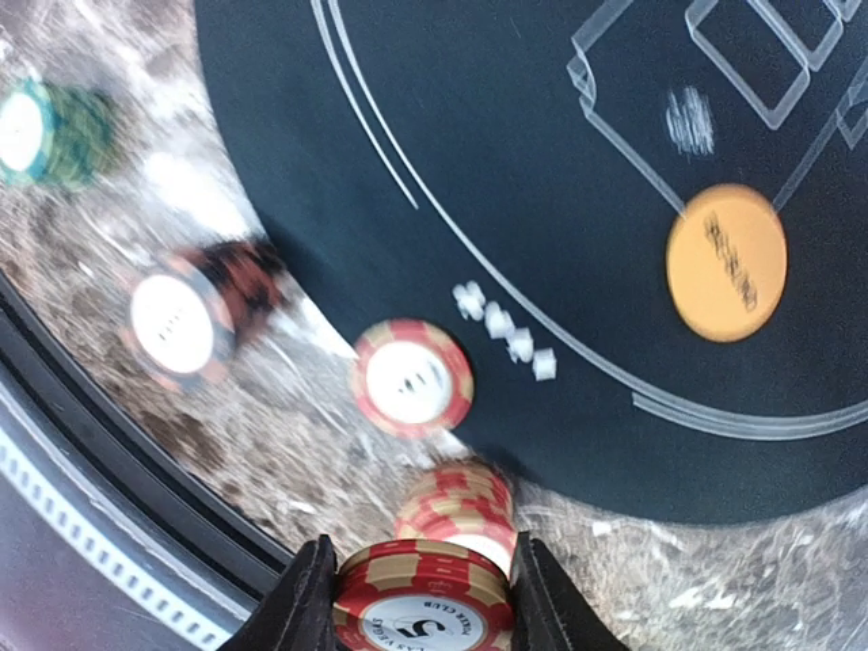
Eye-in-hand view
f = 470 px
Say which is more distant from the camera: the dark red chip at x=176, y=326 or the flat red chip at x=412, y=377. The flat red chip is more distant.
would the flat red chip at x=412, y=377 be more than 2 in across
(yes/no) no
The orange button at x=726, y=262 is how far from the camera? 13.0 cm or so.
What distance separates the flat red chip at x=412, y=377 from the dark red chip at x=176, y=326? Looks like 7.5 cm.
